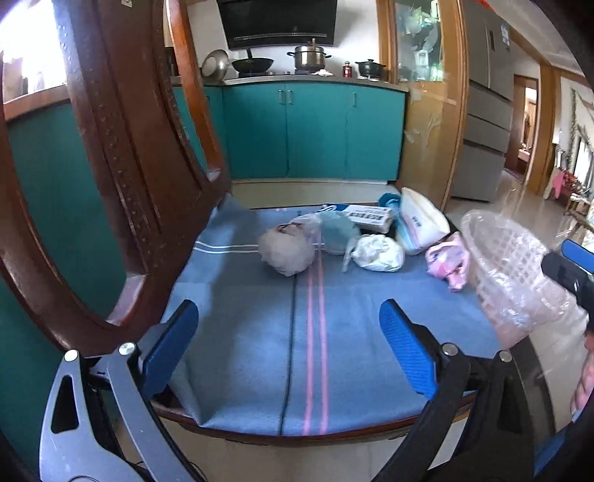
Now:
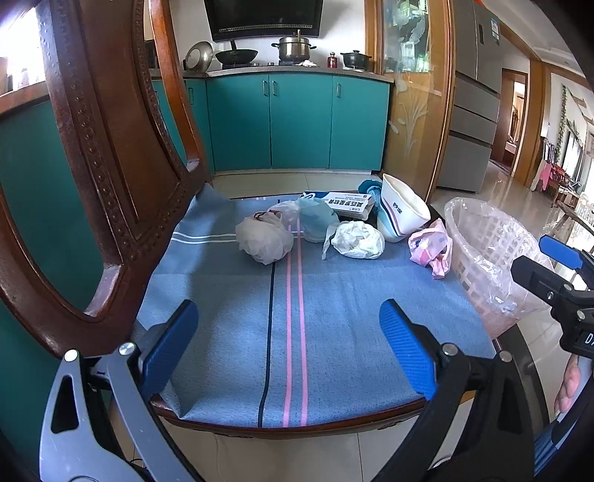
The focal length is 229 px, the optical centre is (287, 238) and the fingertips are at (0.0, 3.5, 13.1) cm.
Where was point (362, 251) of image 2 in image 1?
[382, 265]
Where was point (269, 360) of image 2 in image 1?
[290, 369]
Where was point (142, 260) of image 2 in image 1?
[164, 269]
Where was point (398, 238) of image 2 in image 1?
[416, 251]
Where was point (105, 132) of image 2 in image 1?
[128, 138]
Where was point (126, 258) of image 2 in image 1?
[150, 268]
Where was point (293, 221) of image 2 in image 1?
[314, 233]
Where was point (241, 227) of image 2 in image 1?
[264, 239]
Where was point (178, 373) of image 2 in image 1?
[199, 381]
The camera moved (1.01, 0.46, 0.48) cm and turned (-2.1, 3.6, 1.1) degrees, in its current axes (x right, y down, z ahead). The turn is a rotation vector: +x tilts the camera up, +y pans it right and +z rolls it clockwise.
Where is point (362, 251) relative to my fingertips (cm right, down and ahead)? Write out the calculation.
Match in image 1: (382, 265)
Lens distortion: small
Without the rotation = (382, 265) rotated by (2.1, -3.6, -1.1) degrees = (366, 254)
Disparity in x = 366 - 362 = 4 px, too small to triangulate
Depth by eye: about 29.5 cm
Right of the camera: about 10.1 cm
Down from the camera: about 1.7 cm
Offset = (right, down, depth) - fingertips = (10.1, 1.7, 29.5) - (0.0, 3.5, 13.1) = (10.1, -1.8, 16.4) cm
Would the fingertips close on that exact spot? no
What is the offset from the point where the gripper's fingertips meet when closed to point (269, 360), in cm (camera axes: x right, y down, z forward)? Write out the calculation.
Match in image 1: (290, 369)
Lens distortion: too large to triangulate
Depth by eye: about 20.1 cm
Right of the camera: about -1.7 cm
Down from the camera: about 11.9 cm
Offset = (right, down, depth) - fingertips = (-1.7, 11.9, 20.1) - (0.0, 3.5, 13.1) = (-1.7, 8.4, 7.0) cm
Would the fingertips close on that exact spot? no
